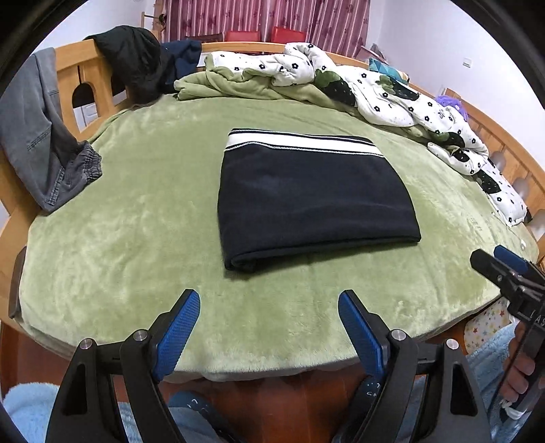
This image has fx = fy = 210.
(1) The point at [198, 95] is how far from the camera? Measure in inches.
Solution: Approximately 27.4 in
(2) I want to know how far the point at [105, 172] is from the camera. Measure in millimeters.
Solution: Approximately 365 mm
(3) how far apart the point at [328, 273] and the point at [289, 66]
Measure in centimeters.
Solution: Approximately 79.9 cm
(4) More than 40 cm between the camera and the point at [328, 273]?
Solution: No
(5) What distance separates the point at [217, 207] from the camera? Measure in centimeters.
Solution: Approximately 29.7 cm
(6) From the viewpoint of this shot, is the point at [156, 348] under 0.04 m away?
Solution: No
